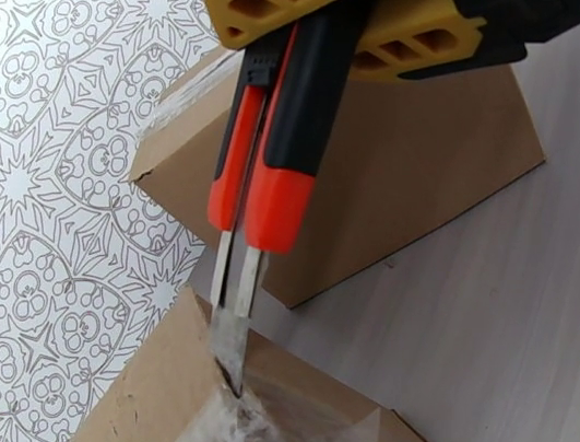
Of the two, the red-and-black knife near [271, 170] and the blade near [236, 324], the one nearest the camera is the red-and-black knife.
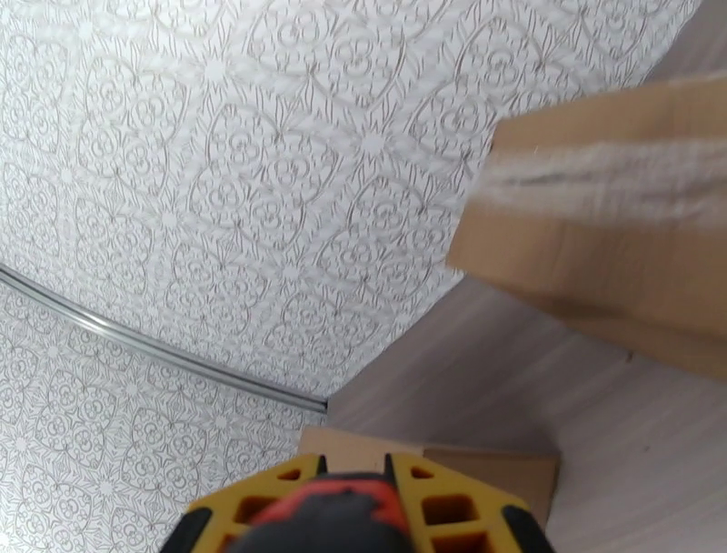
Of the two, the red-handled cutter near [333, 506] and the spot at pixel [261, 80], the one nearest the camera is the red-handled cutter near [333, 506].
